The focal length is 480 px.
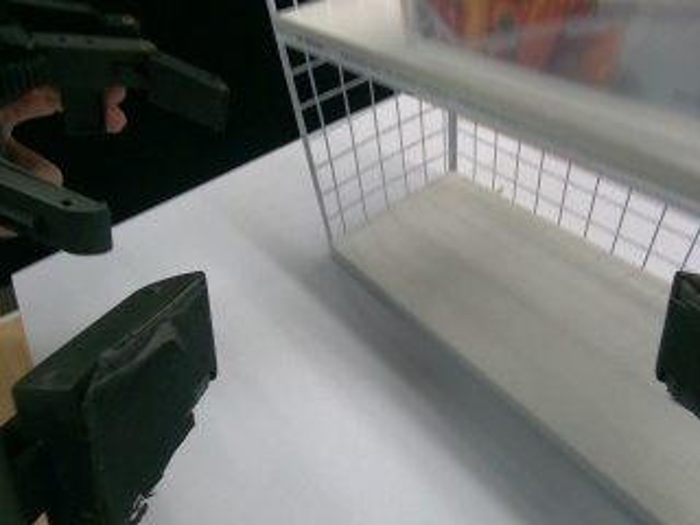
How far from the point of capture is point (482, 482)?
0.269 metres

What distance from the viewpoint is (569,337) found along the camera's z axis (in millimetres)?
307

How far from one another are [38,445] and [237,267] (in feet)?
1.270

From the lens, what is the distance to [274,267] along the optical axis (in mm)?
434

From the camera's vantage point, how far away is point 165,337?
0.248 feet

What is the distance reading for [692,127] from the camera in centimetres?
13.6

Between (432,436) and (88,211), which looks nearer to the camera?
(88,211)

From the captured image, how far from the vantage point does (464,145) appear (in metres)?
0.513

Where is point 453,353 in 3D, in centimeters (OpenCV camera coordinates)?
(7.2, 6.2, 32.0)

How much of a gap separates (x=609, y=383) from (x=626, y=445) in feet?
0.128

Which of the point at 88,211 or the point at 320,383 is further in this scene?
the point at 320,383

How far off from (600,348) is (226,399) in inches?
10.15

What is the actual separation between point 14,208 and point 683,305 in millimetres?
188

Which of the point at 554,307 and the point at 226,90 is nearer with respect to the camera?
the point at 226,90

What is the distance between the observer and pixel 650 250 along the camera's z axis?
1.114 feet

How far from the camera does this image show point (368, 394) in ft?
1.065

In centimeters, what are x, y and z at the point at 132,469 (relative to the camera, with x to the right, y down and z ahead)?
(-3.0, 2.9, 6.8)
